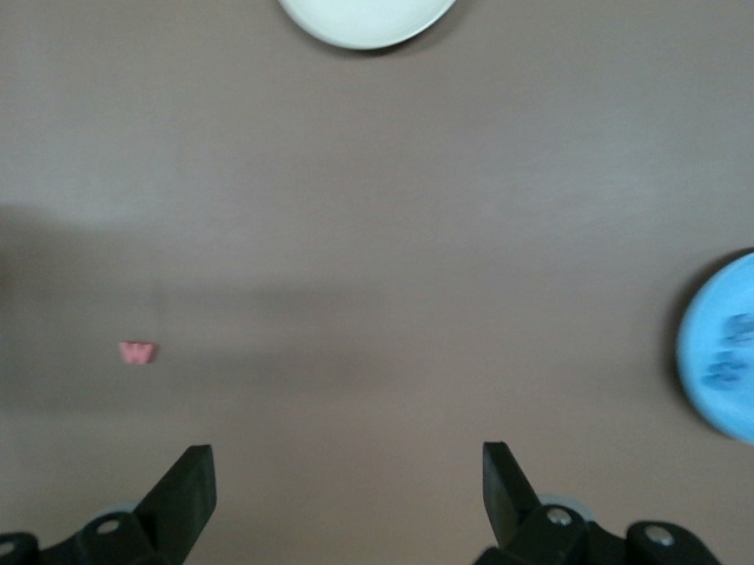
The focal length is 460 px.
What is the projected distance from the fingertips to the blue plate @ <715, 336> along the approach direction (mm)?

273mm in the pointing direction.

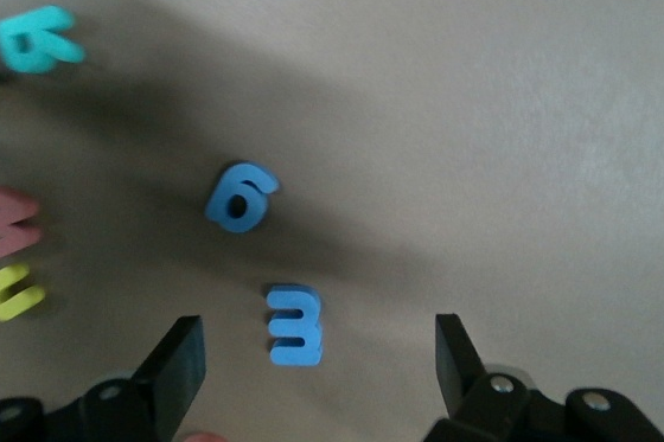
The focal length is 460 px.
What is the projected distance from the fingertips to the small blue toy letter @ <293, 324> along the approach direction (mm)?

47mm in the pointing direction.

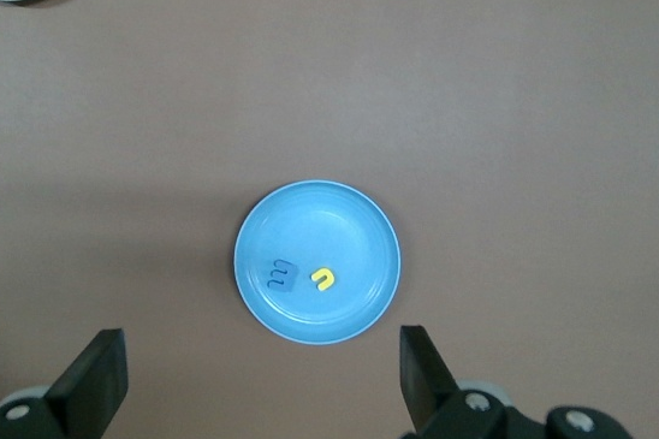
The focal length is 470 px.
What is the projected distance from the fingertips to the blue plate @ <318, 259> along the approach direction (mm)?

394mm in the pointing direction.

